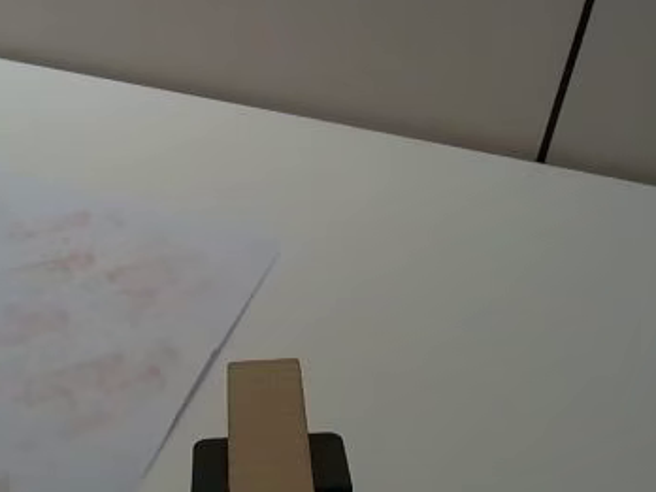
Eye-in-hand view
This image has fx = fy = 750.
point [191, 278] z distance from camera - 32.5 cm
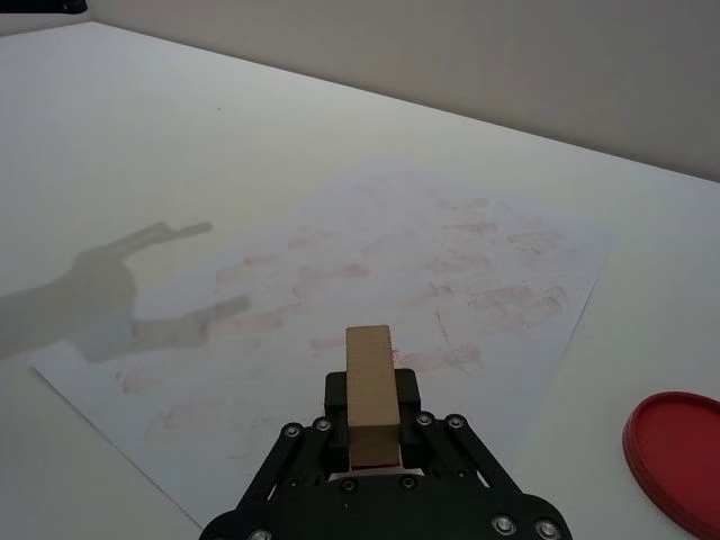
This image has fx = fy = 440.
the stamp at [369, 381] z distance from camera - 16.1 cm
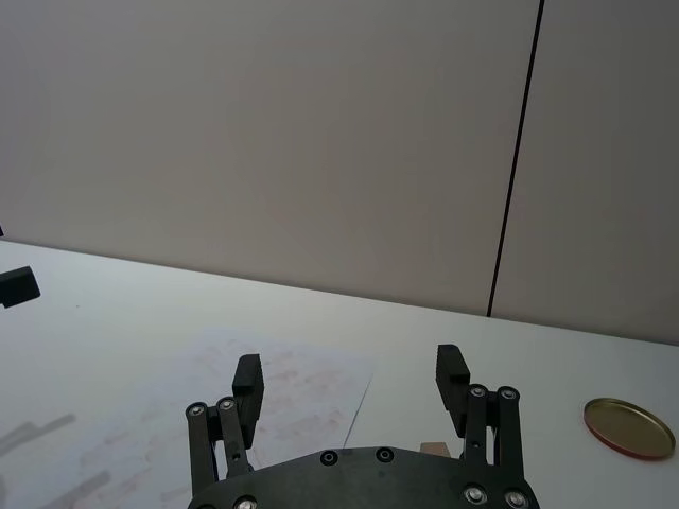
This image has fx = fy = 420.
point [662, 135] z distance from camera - 42.1 cm
